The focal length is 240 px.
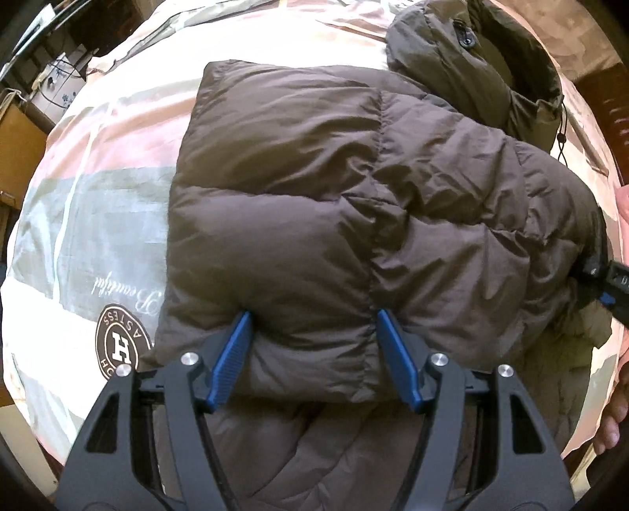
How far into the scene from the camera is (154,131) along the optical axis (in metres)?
0.185

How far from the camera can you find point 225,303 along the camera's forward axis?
0.109m

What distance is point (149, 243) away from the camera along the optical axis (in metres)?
0.167

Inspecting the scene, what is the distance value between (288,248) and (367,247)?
0.116 feet

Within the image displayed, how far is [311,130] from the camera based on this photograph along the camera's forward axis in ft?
0.371

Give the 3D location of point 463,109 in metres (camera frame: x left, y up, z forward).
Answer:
(-0.163, 0.154, 0.193)

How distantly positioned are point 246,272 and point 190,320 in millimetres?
44

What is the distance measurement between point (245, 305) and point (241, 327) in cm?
1.4

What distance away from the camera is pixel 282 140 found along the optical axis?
11.1 centimetres

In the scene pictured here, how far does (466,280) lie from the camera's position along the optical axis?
102 millimetres

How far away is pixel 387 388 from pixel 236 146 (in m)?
0.145

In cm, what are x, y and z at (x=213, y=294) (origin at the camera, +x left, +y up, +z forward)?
(4.9, -2.2, 10.9)

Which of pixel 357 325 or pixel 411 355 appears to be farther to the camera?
pixel 357 325

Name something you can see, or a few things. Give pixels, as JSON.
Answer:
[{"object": "striped quilt", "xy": [98, 189]}, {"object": "brown jacket", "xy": [315, 204]}]

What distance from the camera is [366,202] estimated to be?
0.108 m

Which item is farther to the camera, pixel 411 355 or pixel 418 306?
pixel 418 306

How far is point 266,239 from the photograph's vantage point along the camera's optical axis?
0.104 metres
